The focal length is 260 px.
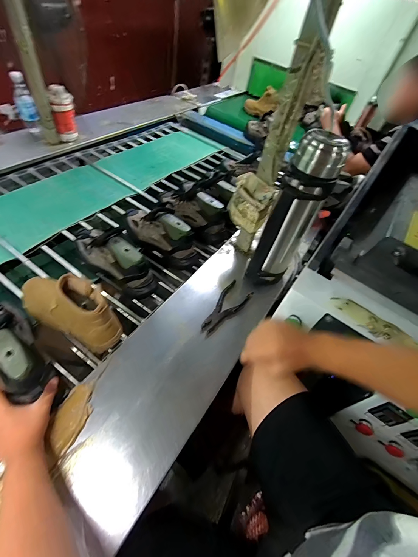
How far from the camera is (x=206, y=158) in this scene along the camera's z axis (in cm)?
139.1

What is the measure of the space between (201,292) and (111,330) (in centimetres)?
27.1

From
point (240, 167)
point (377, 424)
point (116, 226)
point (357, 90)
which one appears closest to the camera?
point (377, 424)

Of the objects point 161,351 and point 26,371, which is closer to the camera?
point 26,371

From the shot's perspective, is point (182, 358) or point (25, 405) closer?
point (25, 405)

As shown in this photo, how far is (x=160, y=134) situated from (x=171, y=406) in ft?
4.908

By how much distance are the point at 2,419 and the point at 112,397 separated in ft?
0.571

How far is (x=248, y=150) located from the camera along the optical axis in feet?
4.926

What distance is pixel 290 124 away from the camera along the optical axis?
1.857ft

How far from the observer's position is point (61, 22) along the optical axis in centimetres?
120.5

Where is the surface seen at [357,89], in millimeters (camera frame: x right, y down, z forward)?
(1059, -1348, 1830)

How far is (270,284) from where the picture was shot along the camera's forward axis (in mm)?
819

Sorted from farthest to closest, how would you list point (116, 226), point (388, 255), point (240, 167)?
point (240, 167)
point (116, 226)
point (388, 255)

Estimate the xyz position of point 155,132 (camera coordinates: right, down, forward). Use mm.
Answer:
(-318, -867, 1521)

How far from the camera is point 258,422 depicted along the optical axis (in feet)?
1.916

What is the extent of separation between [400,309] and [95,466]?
0.694 m

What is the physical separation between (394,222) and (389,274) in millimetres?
125

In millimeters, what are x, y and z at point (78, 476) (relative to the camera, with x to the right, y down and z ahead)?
(-222, 337, 437)

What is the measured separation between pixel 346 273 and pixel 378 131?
1.910m

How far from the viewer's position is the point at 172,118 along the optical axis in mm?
1659

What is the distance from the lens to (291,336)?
1.303 feet

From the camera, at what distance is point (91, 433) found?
18.87 inches

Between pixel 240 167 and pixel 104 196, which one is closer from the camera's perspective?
pixel 104 196
